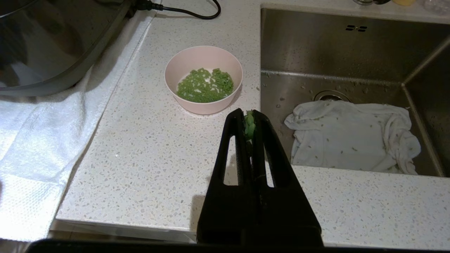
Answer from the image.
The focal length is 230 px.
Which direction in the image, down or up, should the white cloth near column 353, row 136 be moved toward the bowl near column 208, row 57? Up.
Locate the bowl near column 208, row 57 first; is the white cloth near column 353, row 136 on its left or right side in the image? Right.
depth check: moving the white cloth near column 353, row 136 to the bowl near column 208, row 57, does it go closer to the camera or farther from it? Closer.
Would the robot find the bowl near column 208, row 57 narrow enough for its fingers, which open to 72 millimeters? No.
